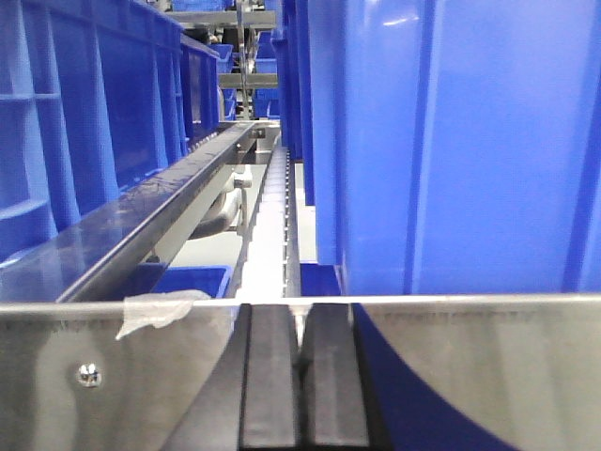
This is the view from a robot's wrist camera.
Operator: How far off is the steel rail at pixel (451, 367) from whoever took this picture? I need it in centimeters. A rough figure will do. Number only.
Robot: 18
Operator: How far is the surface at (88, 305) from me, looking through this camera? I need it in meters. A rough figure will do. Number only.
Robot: 0.17
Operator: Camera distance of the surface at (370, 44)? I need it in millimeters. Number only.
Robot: 167
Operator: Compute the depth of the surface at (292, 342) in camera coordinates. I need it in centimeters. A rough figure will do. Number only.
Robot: 9
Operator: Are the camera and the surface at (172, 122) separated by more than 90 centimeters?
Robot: no
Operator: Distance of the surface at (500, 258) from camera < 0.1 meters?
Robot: no
